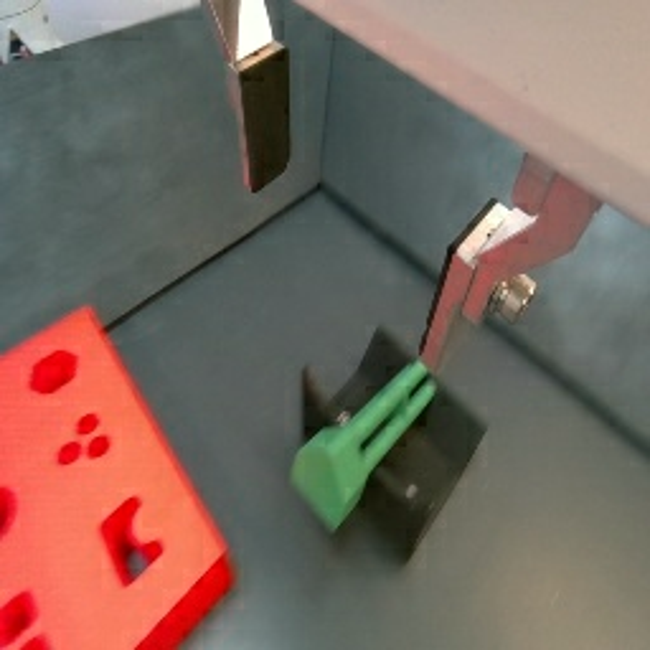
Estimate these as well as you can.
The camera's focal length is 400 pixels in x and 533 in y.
Operator: Estimate depth: the point at (189,597).
Robot: about 25.4 cm
Operator: How much distance lies between the point at (280,399) and the point at (516,237), point to point?
Robot: about 30.9 cm
Operator: How far off is the point at (630,232) from the point at (44,440)?
Robot: about 53.5 cm
